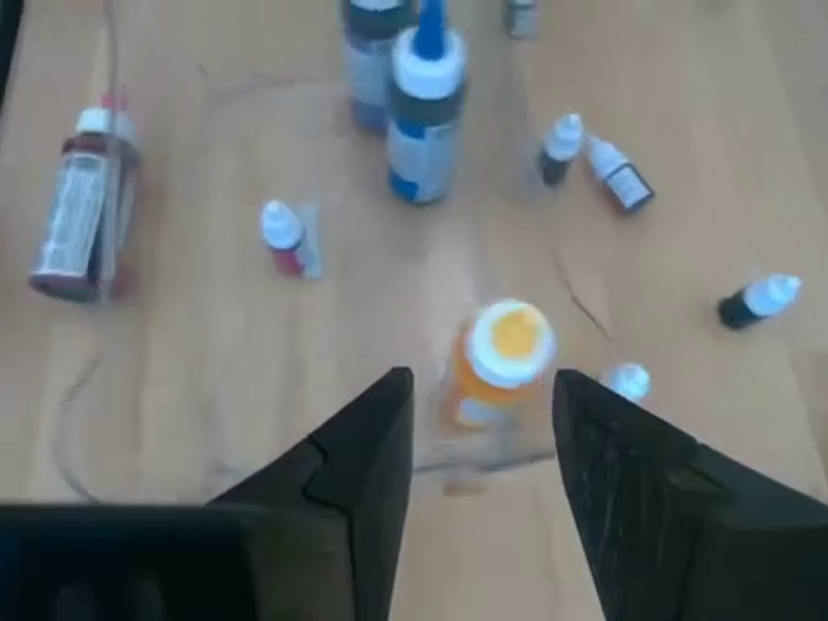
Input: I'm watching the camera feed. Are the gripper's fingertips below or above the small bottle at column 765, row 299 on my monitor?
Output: Below
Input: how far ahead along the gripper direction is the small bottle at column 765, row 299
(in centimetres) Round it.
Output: ~16 centimetres
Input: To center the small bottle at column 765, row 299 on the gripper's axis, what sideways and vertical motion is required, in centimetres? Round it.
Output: 15 centimetres to the right, 3 centimetres down
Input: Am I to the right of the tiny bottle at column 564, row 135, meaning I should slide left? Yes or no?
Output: No
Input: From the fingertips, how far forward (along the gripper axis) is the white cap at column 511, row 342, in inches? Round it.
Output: ~3 inches
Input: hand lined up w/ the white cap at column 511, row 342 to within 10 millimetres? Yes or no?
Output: No
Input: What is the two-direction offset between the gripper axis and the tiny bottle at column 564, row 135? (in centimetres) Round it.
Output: 6 centimetres to the right, 4 centimetres up
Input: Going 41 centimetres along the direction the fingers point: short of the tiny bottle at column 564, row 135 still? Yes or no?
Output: No
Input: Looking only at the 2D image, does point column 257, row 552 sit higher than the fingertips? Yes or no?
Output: No
